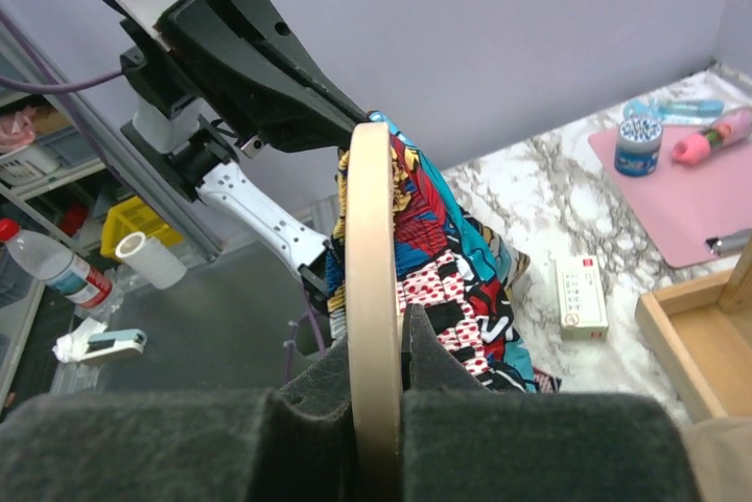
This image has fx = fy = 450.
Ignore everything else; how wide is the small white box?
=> About 2.2 inches.
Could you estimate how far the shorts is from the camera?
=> 8.9 inches, roughly.
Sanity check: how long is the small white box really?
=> It comes to about 4.5 inches.
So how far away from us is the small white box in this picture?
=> That's 22.9 inches.
